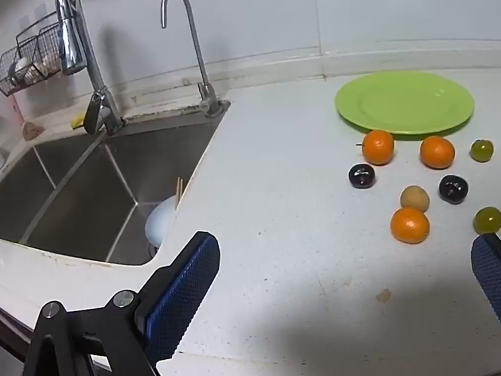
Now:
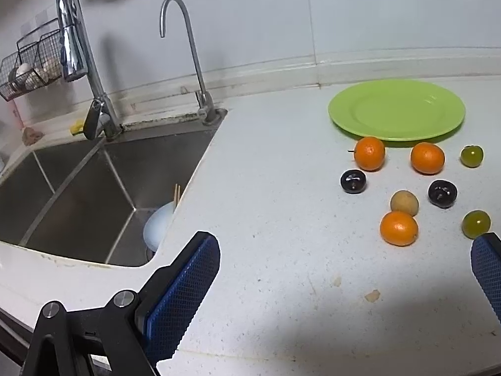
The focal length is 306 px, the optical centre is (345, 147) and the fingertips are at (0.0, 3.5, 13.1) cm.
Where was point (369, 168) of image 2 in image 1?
[377, 163]
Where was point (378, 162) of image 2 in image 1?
[387, 156]
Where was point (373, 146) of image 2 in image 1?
[381, 140]
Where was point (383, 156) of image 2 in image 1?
[392, 150]
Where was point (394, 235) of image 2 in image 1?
[405, 233]
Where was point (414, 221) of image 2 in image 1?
[425, 218]
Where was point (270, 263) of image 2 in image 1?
[278, 263]
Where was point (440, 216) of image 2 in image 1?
[451, 212]
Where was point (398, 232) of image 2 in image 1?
[409, 229]
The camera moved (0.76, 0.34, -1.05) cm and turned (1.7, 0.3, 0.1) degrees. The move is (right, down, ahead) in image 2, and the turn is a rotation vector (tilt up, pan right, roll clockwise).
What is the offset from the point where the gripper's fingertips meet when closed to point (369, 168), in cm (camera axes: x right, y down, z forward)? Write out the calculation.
Match in image 1: (377, 163)
Lens distortion: small
Corrected for the turn = (377, 163) rotated by (-1.7, -0.3, -0.1) degrees = (375, 172)
Disparity in x = 375 − 369 = 6 px, too small to triangulate
Depth by eye ≈ 36.2 cm
Right of the camera = (x − centre x) × depth / focal length = (369 − 345) × 36.2 / 306 = 2.8 cm
Down from the camera = (y − centre y) × depth / focal length = (168 − 147) × 36.2 / 306 = 2.5 cm
From the fingertips = (right, down, depth) − fingertips = (2.8, 2.5, 36.2) − (0.0, 3.5, 13.1) = (2.8, -1.0, 23.1) cm
Would closing now pinch that exact spot? no
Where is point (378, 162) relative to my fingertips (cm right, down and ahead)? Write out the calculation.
Match in image 1: (387, 156)
Lens distortion: small
Corrected for the turn = (387, 156) rotated by (-1.7, -0.3, -0.1) degrees = (385, 165)
Disparity in x = 385 − 378 = 7 px, too small to triangulate
Depth by eye ≈ 35.8 cm
Right of the camera = (x − centre x) × depth / focal length = (378 − 345) × 35.8 / 306 = 3.9 cm
Down from the camera = (y − centre y) × depth / focal length = (162 − 147) × 35.8 / 306 = 1.8 cm
From the fingertips = (right, down, depth) − fingertips = (3.9, 1.8, 35.8) − (0.0, 3.5, 13.1) = (3.9, -1.7, 22.7) cm
Would closing now pinch that exact spot? no
